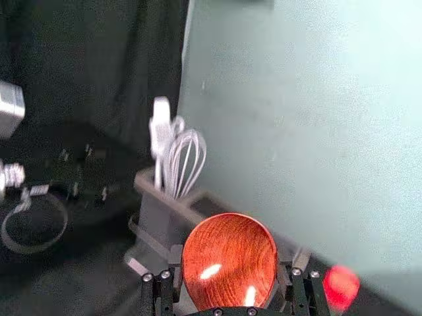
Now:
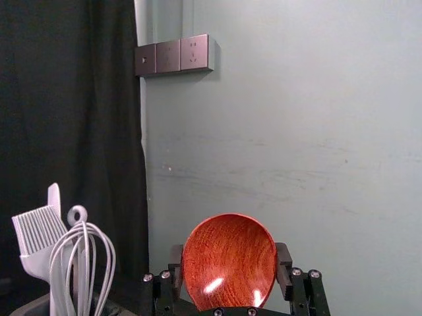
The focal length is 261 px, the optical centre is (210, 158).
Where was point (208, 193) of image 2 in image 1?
[234, 114]
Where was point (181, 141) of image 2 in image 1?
[220, 62]
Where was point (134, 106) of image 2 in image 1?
[182, 16]
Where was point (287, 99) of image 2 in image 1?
[329, 46]
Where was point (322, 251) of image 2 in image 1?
[315, 180]
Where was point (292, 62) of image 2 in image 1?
[347, 10]
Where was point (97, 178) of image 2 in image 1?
[139, 80]
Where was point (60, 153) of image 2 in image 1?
[111, 52]
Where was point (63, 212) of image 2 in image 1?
[108, 105]
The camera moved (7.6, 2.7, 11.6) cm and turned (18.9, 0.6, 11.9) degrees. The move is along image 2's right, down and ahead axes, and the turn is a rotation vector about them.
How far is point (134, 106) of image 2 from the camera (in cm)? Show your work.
Match in image 1: (182, 16)
Lens distortion: small
Without the rotation = (182, 16) rotated by (-18.9, -0.6, -11.9) degrees = (165, 121)
Shift in x = 165 - 134 = 31 px
Pixels from centre = 165 - 210 = -45 px
Depth = (focal length * move right - pixels from centre * move ahead) / shift = (261 * 7.6 - (-45) * 11.6) / 31 = (1983.6 - (-522)) / 31 = 2505.6 / 31 = 80.8 cm
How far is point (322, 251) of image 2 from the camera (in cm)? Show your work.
Match in image 1: (315, 180)
Lens distortion: small
Without the rotation = (315, 180) rotated by (-18.9, -0.6, -11.9) degrees = (331, 247)
Shift in x = 331 - 322 = 9 px, too small to triangulate
Estimated depth ≈ 63.4 cm
